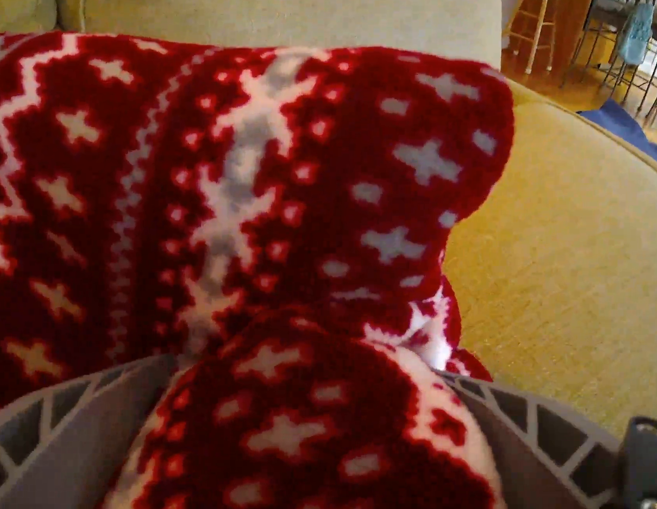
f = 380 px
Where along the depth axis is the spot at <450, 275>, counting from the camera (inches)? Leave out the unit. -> 10.0
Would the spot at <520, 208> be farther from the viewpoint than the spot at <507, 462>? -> Yes.
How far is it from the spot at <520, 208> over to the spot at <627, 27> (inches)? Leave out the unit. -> 112.3
